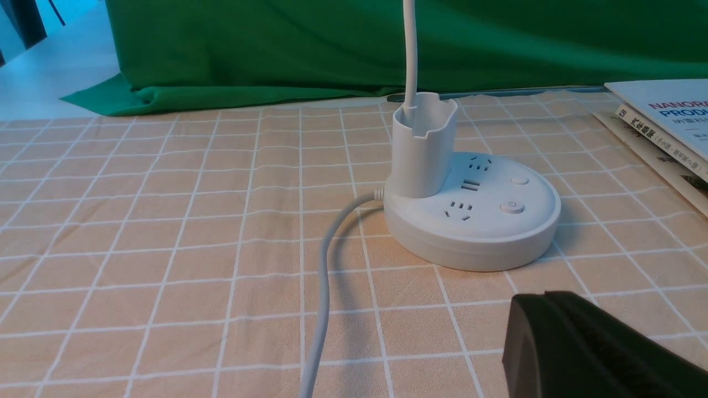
- more remote of the spot at <189, 115> and the spot at <174, 215>: The spot at <189, 115>.
- depth to the spot at <450, 36>: 58.9 cm.
- the spot at <189, 115> distance from the spot at <249, 87>: 8.0 cm.
- camera range to the spot at <249, 87>: 61.7 cm.
- the spot at <322, 137> depth estimate: 54.1 cm.
- deeper of the spot at <451, 300> and the spot at <529, 80>: The spot at <529, 80>.
- the spot at <451, 300> to the spot at <322, 137> dist: 27.0 cm.
